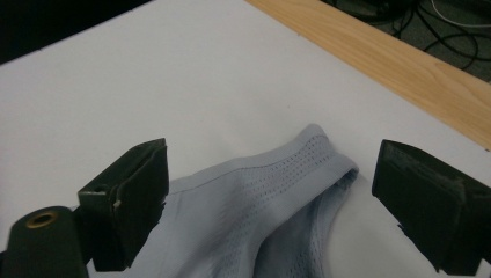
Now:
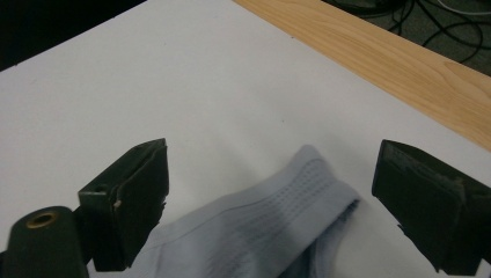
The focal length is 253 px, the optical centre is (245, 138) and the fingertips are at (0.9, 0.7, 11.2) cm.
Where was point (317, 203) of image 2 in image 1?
[319, 170]
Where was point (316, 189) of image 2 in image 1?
[319, 159]
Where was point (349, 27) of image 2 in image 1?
[350, 28]
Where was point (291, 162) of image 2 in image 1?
[297, 137]
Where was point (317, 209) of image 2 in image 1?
[319, 174]
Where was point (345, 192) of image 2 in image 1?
[344, 163]
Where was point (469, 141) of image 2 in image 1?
[453, 130]
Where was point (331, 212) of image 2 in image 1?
[331, 177]
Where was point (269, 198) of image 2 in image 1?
[276, 164]
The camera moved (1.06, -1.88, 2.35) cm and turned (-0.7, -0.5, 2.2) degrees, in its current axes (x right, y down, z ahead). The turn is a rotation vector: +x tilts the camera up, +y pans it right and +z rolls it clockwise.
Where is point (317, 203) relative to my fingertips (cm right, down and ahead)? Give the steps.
In image 1: (319, 170)
Lens distortion: small
With the camera's turn undone = (319, 170) rotated by (0.7, 0.5, -2.2) degrees = (322, 164)
Parallax in y = 164 - 203 = -39 px
Pixels from centre = 164 - 138 = 26 px
Depth = (focal length · move down - pixels from centre · move ahead) / parallax = (253 · (-1.88) - 26 · 2.35) / (-39) = (-475.64 - 61.1) / (-39) = -536.74 / (-39) = 13.8 cm
Right of the camera = (x - centre x) · depth / focal length = (317 - 245) · 13.8 / 253 = 3.9 cm
Down from the camera = (y - centre y) · depth / focal length = (203 - 138) · 13.8 / 253 = 3.5 cm
Offset = (right, down, depth) - fingertips = (3.9, 3.5, 13.8) - (0.9, 0.7, 11.2) = (3.0, 2.8, 2.6) cm
Would the fingertips close on that exact spot? no
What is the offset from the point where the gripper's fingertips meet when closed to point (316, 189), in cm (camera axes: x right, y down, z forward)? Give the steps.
In image 1: (319, 159)
Lens distortion: small
With the camera's turn undone = (319, 159) rotated by (0.7, 0.5, -2.2) degrees = (322, 153)
Parallax in y = 153 - 189 = -36 px
Pixels from centre = 153 - 138 = 15 px
Depth = (focal length · move down - pixels from centre · move ahead) / parallax = (253 · (-1.88) - 15 · 2.35) / (-36) = (-475.64 - 35.25) / (-36) = -510.89 / (-36) = 14.2 cm
Right of the camera = (x - centre x) · depth / focal length = (316 - 245) · 14.2 / 253 = 4.0 cm
Down from the camera = (y - centre y) · depth / focal length = (189 - 138) · 14.2 / 253 = 2.9 cm
Offset = (right, down, depth) - fingertips = (4.0, 2.9, 14.2) - (0.9, 0.7, 11.2) = (3.1, 2.2, 3.0) cm
Would the fingertips close on that exact spot? no
